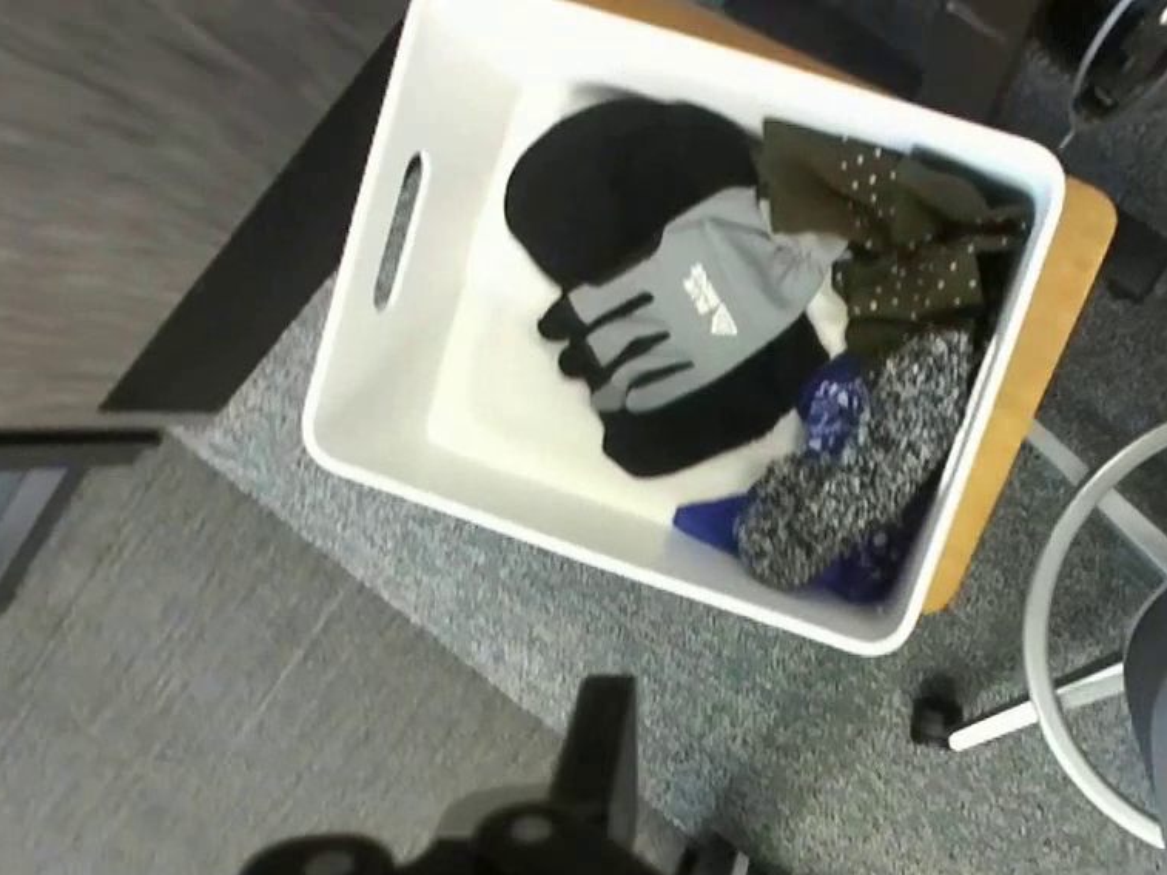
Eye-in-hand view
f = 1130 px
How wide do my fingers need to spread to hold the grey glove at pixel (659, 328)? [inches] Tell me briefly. Maybe 3.7 inches.
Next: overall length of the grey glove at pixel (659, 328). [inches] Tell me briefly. My estimate is 6.7 inches.
